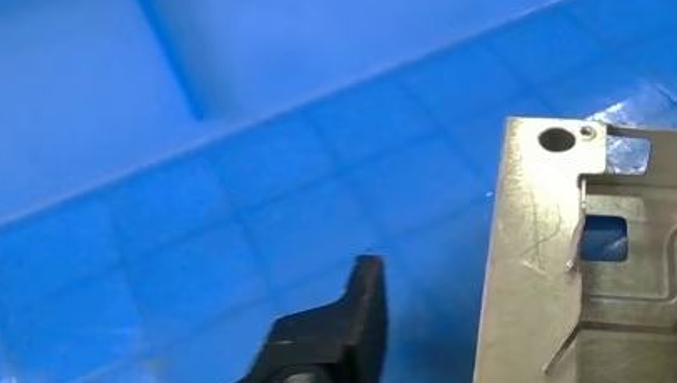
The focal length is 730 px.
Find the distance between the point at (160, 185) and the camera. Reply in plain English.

About 30.0 centimeters from the camera.

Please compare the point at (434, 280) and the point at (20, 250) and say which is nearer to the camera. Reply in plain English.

The point at (434, 280), by the look of it.

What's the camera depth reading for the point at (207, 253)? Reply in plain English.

The point at (207, 253) sits about 26.8 centimeters away.

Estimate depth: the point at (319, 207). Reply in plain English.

I'd say 27.2 centimeters.

